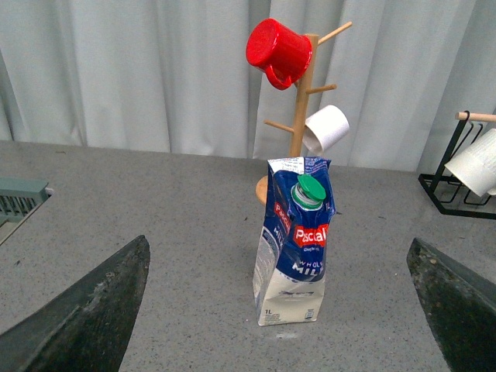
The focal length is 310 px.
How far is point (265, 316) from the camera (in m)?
0.370
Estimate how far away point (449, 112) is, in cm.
67.0
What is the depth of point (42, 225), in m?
0.510
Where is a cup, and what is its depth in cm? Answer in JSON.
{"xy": [280, 52], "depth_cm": 41.4}
